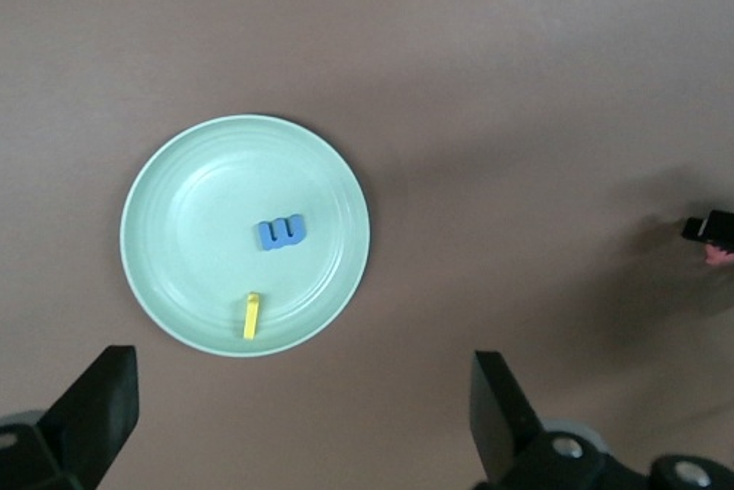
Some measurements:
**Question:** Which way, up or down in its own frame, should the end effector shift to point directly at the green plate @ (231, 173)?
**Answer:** up

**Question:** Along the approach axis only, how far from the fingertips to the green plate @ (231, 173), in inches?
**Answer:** ~12 in

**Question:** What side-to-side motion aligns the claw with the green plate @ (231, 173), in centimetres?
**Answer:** left by 8 cm

